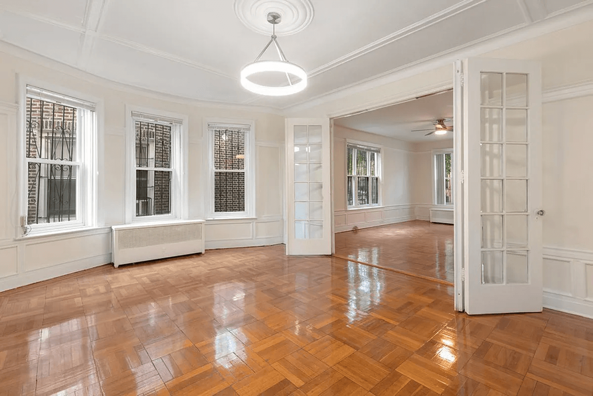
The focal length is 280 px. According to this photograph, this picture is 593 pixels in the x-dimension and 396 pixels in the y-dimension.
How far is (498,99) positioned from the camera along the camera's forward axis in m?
2.64

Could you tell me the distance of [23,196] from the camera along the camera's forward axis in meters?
3.33

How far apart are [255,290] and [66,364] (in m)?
1.69

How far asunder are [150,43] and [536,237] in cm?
441

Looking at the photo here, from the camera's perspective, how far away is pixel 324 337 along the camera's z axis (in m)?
2.14

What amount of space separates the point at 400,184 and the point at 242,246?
6.20 meters

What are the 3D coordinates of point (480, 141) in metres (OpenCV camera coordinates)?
(1.68, -0.51, 2.57)

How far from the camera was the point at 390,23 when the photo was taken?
2.77 meters

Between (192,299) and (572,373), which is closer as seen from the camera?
(572,373)

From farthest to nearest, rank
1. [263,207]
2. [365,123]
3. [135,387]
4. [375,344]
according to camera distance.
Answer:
1. [365,123]
2. [263,207]
3. [375,344]
4. [135,387]

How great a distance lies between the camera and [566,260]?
260 cm

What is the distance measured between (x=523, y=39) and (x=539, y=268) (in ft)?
7.36

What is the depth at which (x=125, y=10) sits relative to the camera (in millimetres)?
2578

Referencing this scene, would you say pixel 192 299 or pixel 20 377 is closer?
pixel 20 377

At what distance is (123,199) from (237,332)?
3.33m

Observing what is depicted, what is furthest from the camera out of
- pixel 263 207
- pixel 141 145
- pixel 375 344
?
pixel 263 207

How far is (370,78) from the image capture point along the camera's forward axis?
409cm

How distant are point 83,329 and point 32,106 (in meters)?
2.99

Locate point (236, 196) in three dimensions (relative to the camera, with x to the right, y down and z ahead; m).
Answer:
(-1.18, -0.03, 5.59)

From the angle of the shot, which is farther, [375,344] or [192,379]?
[375,344]

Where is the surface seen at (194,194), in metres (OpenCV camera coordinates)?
(-1.87, -0.07, 5.15)

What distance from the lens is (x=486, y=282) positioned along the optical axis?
2607 millimetres

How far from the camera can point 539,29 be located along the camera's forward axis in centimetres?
272
